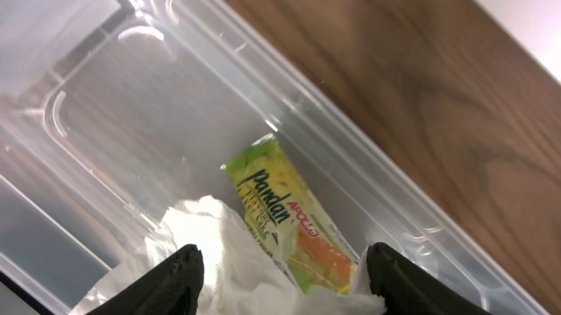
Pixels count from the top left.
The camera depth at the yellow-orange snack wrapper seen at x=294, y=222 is 183 mm.
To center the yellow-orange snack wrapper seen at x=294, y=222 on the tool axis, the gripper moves 8 mm to the right and 46 mm down.
